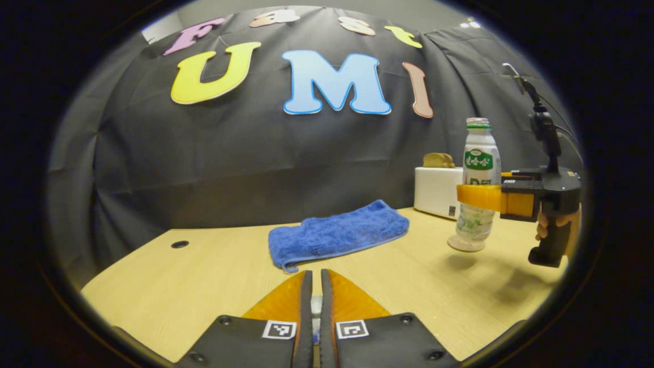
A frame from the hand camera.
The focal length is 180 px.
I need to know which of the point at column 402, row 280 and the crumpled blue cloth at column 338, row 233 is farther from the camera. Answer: The crumpled blue cloth at column 338, row 233
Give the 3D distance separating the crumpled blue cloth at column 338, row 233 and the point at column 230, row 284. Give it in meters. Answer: 0.264 m
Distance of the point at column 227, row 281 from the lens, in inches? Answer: 9.5 in
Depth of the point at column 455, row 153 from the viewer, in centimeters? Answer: 69.4 cm
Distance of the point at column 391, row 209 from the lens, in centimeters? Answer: 49.7 cm
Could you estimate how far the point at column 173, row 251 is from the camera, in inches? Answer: 12.6 in
